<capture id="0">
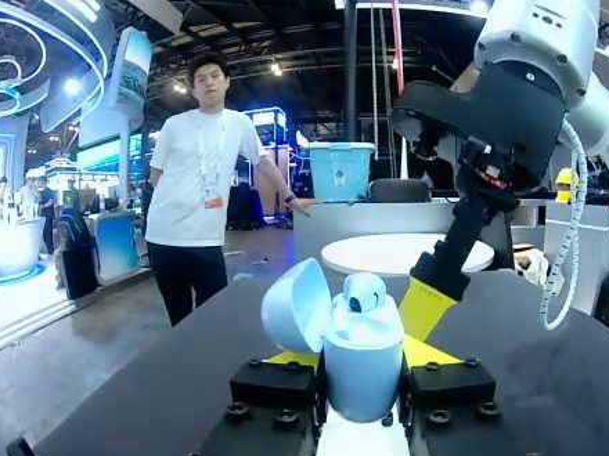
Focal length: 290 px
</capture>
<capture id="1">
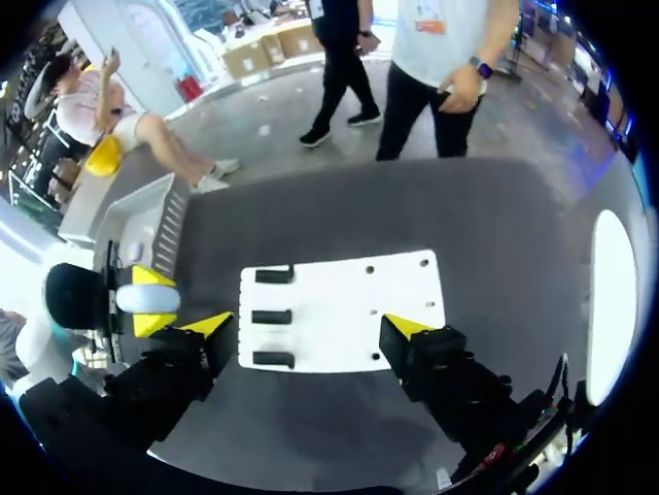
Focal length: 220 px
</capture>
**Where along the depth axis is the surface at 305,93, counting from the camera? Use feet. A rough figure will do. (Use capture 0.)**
Close to 19 feet.

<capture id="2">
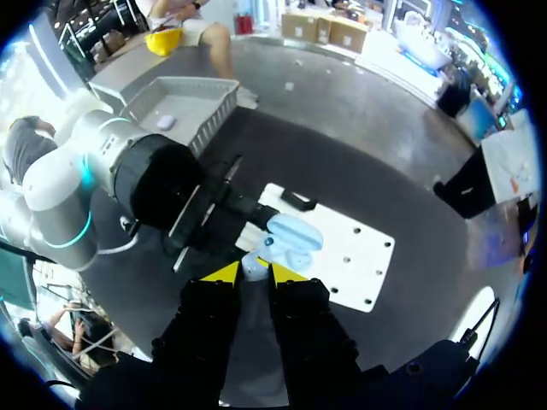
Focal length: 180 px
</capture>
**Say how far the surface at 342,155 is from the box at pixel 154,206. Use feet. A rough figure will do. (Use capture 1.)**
It comes to 4 feet.

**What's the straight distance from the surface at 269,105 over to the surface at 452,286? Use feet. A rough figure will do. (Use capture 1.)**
I get 7 feet.

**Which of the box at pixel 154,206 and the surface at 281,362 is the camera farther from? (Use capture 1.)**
Looks like the box at pixel 154,206.

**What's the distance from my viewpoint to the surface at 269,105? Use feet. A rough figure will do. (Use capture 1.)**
It's roughly 6 feet from the lens.

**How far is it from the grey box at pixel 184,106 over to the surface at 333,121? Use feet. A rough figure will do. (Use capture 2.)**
About 4 feet, straight-line.

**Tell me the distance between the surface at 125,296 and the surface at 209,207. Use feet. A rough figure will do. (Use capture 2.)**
I'd say 1 foot.

